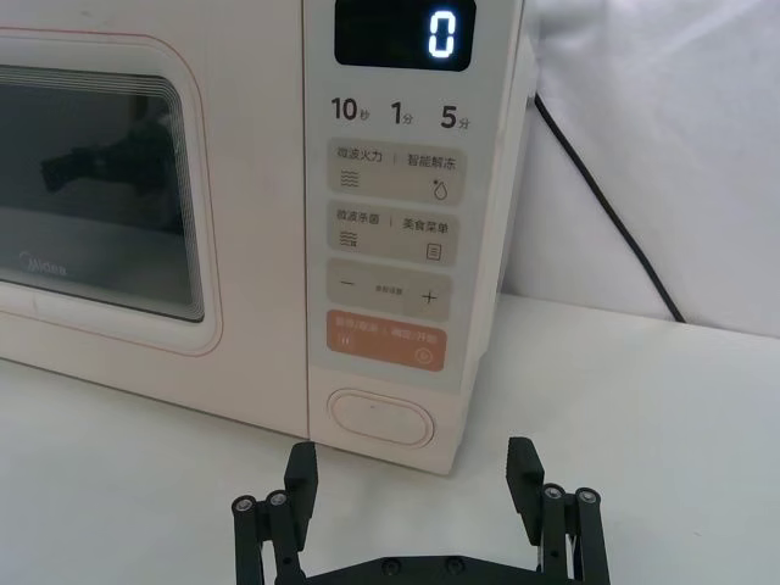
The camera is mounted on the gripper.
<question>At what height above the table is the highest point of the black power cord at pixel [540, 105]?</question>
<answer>about 7.6 inches</answer>
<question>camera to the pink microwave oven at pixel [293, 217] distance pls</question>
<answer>about 8.7 inches</answer>
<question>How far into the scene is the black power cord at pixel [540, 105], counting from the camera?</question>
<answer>about 17.4 inches</answer>
